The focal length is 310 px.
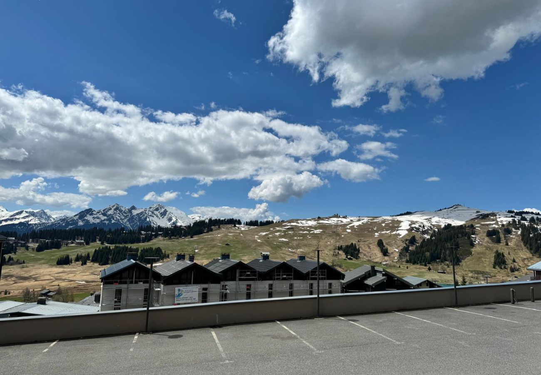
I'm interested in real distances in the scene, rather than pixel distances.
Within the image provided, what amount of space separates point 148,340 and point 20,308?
47.3m

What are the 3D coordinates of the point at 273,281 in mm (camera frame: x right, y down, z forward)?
(648, 19470, 64500)

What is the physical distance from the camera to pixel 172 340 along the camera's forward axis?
1511 cm

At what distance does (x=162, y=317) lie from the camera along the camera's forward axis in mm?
16844

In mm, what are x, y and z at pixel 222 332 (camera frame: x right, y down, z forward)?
(-2544, 7654, 16453)

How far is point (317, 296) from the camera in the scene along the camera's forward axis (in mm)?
19875

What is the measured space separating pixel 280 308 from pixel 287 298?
0.86 meters

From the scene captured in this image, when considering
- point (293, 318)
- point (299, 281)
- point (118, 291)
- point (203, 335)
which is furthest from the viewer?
point (299, 281)

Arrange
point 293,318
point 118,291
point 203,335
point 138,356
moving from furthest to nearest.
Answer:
point 118,291, point 293,318, point 203,335, point 138,356

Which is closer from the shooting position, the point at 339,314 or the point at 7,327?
the point at 7,327

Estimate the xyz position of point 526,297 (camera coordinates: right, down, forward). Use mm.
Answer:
(20873, 8984, 25375)

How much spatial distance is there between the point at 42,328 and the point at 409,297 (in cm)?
2210

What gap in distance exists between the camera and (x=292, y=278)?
6569 centimetres

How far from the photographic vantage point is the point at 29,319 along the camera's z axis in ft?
49.2

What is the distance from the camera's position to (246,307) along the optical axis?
1845 cm

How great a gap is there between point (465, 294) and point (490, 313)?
281 cm

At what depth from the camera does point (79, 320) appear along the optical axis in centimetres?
1565

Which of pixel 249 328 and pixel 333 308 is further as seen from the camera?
pixel 333 308

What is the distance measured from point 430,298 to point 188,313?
56.1ft

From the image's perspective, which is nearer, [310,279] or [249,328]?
[249,328]

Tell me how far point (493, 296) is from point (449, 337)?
491 inches

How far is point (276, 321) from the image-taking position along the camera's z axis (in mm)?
18656

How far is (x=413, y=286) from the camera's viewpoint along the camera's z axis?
6994 centimetres
